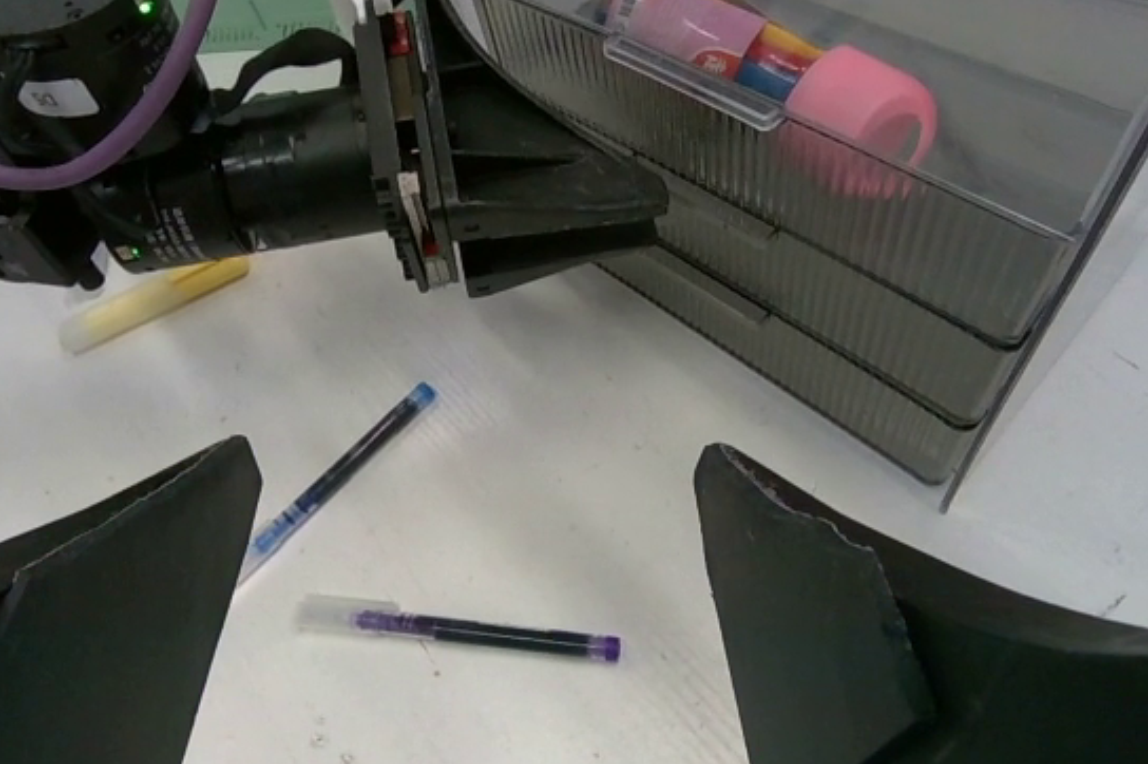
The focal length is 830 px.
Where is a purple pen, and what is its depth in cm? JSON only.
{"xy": [326, 613], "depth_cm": 36.4}
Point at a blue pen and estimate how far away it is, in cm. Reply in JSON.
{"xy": [288, 522], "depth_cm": 39.0}
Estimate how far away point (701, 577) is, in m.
0.340
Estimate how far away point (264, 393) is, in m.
0.443
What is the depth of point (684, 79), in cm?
27.3
